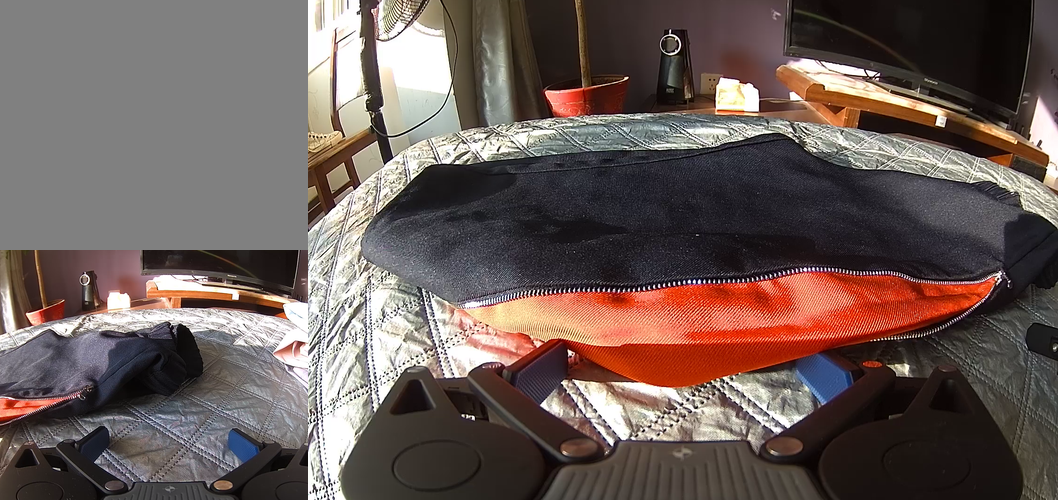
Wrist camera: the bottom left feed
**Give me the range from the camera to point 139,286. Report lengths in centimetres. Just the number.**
119.3

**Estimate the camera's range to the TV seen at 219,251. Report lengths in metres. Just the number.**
0.829

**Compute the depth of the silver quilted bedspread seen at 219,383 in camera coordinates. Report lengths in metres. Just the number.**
0.204

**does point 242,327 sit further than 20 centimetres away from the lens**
yes

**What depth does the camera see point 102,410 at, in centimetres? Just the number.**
17.7

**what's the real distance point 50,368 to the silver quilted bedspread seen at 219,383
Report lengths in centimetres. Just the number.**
22.7

